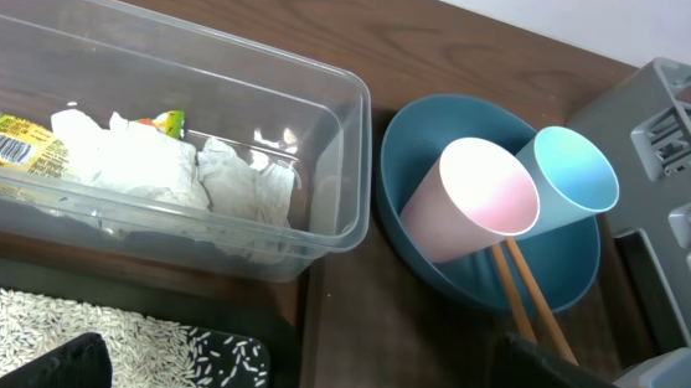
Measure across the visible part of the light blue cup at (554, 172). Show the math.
Actual size ≈ 7.4 cm
Endpoints: (541, 132), (572, 222)
Apparent size = √((572 - 541)² + (222 - 132)²) = 95 px
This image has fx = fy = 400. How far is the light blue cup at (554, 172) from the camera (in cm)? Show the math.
Distance = focal length × actual size / apparent size = 400 × 7.4 / 95 = 31.2 cm
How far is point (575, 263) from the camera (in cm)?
32.9
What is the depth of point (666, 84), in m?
0.385
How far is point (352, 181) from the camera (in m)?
0.243
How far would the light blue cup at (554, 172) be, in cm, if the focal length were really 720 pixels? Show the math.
Distance = focal length × actual size / apparent size = 720 × 7.4 / 95 = 56.1 cm
